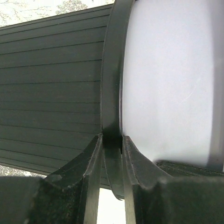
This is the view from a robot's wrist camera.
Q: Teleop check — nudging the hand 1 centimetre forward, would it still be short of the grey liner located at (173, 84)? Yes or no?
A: yes
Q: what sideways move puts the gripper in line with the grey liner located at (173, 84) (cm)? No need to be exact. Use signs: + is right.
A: 4
